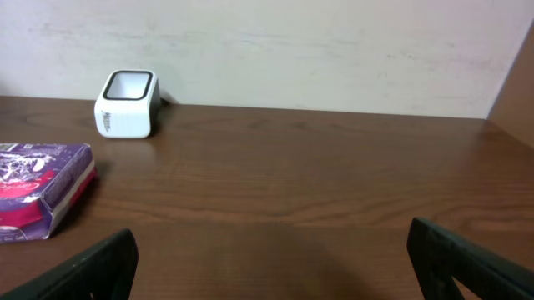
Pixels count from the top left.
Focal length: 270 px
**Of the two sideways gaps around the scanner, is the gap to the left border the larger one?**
No.

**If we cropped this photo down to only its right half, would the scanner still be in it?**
No.

